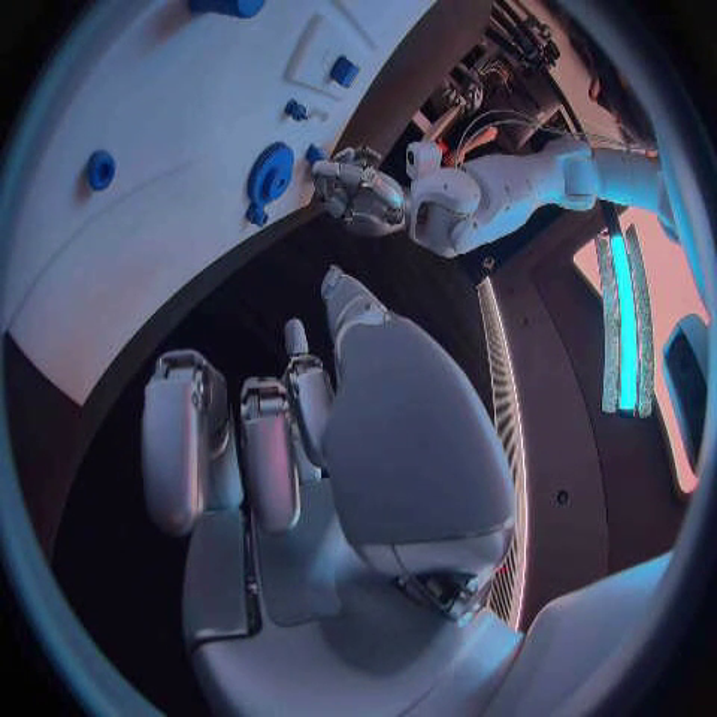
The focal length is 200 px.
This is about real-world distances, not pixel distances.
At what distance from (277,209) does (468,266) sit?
2.92m

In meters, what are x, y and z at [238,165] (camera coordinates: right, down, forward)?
(-0.104, -0.140, 0.133)

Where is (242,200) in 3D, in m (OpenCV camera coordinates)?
(-0.120, -0.137, 0.175)

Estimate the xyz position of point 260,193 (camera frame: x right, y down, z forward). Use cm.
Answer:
(-9.9, -14.2, 17.5)

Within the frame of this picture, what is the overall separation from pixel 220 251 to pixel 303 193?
172 millimetres

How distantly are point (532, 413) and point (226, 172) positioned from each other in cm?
204.3

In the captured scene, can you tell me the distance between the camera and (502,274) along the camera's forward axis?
7.089ft

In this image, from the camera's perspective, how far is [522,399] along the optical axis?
140.3cm

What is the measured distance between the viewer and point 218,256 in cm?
20.0

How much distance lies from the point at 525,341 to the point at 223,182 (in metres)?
2.33

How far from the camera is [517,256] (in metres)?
1.96

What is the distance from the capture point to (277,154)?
0.15 m

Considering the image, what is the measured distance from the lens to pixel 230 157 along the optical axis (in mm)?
119

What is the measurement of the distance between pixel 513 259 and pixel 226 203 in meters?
3.07

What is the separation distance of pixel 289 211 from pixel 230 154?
0.18 metres

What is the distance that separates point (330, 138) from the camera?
22.6 cm

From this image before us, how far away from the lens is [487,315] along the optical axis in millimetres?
2143

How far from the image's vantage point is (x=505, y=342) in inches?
70.36
